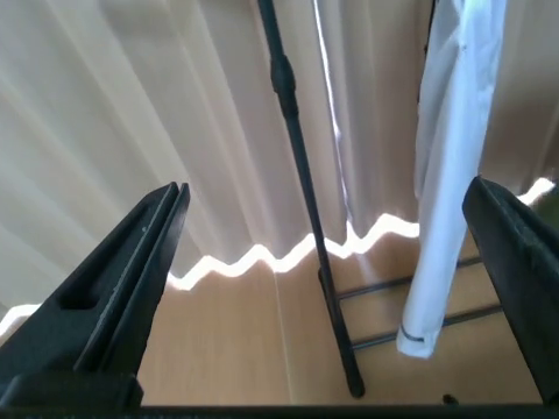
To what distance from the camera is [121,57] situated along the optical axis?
0.762 meters

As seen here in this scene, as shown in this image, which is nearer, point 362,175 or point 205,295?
point 362,175

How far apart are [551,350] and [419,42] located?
82.5cm

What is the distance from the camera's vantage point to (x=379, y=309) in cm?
115.6

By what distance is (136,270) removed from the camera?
0.151 meters

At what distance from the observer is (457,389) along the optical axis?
3.177 ft

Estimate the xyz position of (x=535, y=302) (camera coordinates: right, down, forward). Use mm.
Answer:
(93, 34, 133)

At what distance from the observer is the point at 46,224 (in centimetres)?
108.5

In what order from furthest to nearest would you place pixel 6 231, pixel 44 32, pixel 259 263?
pixel 259 263, pixel 6 231, pixel 44 32

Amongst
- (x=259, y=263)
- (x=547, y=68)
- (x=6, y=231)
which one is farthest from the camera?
(x=259, y=263)

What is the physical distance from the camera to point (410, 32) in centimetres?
78.9

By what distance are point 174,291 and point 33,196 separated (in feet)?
1.745

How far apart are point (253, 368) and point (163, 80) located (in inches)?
32.17

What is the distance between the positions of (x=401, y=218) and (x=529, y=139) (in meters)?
0.441

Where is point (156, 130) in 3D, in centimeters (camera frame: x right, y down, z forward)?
(-28.6, -18.4, 89.9)

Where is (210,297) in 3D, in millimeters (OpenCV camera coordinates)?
(-232, 295, 1286)

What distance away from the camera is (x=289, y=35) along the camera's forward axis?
0.776 m

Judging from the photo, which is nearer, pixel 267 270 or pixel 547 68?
pixel 547 68

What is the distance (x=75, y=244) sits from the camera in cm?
116.2

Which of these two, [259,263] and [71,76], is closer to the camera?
[71,76]

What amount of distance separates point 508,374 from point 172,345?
96.8cm

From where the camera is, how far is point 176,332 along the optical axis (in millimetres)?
1232

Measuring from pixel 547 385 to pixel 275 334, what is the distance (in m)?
1.089
